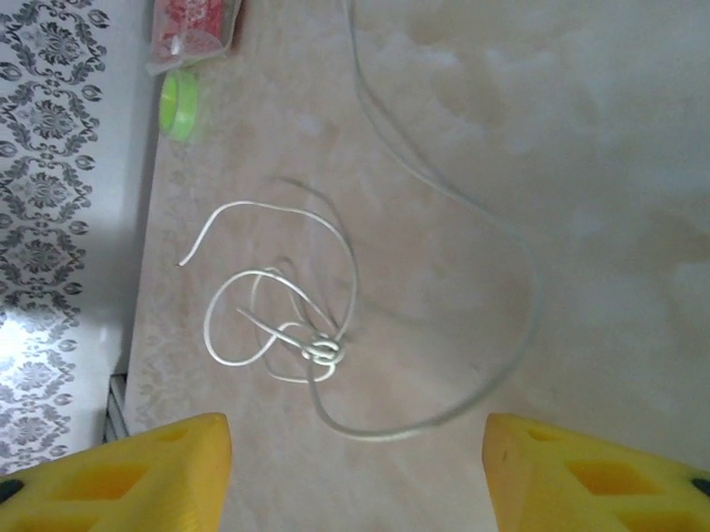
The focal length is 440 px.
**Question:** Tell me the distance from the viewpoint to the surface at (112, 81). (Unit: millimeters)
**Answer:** 378 millimeters

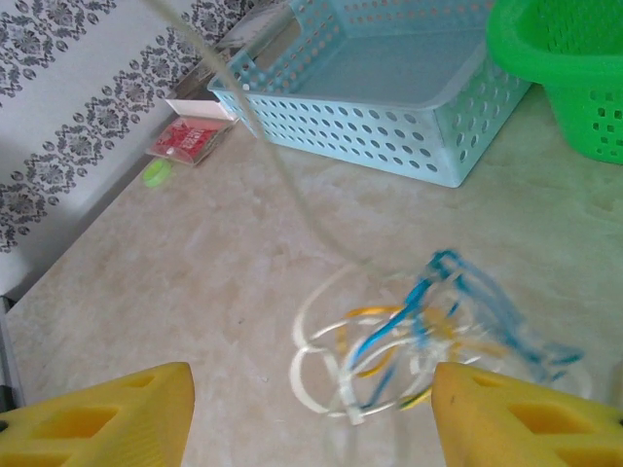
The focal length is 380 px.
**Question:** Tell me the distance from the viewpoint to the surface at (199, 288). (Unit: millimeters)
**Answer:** 354 millimeters

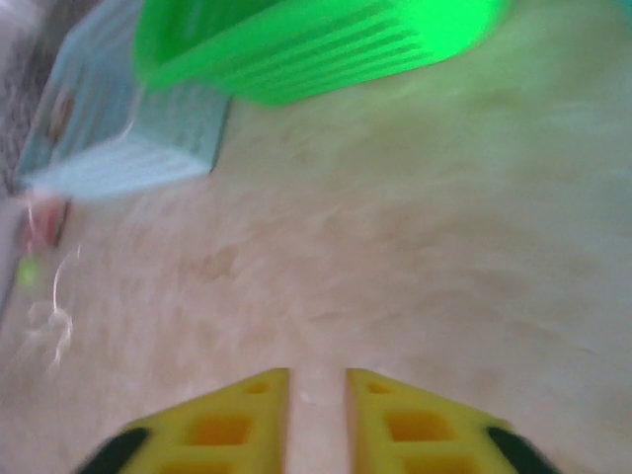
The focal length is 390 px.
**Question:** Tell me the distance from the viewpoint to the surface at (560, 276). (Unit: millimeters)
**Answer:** 159 millimeters

